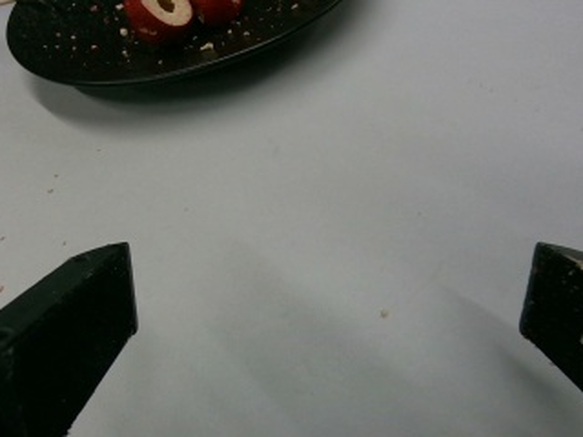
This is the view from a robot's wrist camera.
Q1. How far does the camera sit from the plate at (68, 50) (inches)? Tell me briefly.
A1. The depth of the plate at (68, 50) is 8.0 in.

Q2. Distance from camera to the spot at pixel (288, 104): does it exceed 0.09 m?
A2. yep

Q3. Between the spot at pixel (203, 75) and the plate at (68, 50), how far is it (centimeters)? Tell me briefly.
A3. The 3D distance between the plate at (68, 50) and the spot at pixel (203, 75) comes to 7.3 cm.

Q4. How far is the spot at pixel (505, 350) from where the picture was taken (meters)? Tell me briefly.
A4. Relative to the camera, the spot at pixel (505, 350) sits at a depth of 0.105 m.

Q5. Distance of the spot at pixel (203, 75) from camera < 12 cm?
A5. nope

